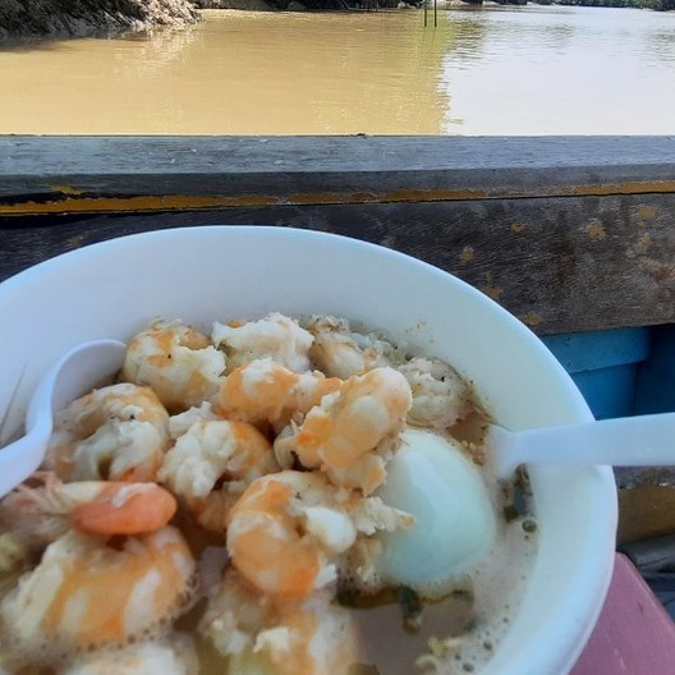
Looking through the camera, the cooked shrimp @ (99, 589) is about 14.5 centimeters away.
